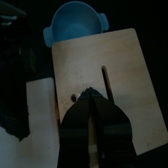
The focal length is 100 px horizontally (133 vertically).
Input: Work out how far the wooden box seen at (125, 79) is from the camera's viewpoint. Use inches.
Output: Approximately 5.9 inches.
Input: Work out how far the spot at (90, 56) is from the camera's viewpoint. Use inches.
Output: Approximately 6.0 inches.
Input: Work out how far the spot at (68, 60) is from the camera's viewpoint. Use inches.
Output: Approximately 5.8 inches.
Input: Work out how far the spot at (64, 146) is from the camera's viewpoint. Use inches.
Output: Approximately 2.8 inches.
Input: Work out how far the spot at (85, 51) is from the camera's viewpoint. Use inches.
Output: Approximately 6.0 inches.
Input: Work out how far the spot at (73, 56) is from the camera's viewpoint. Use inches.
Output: Approximately 5.9 inches.
